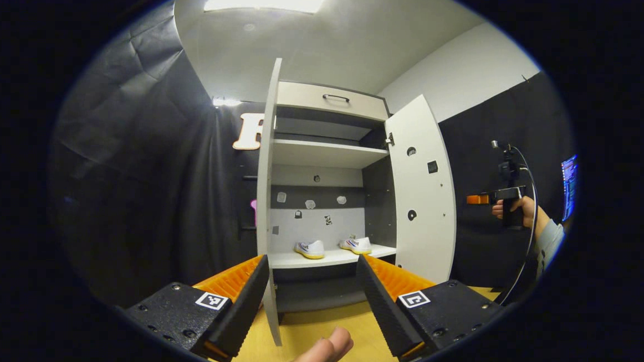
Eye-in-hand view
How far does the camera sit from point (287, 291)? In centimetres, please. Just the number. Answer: 56.8
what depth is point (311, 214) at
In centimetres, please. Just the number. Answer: 75.6
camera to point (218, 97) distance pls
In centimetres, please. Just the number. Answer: 98.4
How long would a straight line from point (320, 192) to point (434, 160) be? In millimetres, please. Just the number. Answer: 501
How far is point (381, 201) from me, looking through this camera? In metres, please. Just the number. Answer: 0.716
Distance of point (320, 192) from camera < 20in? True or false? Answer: False.
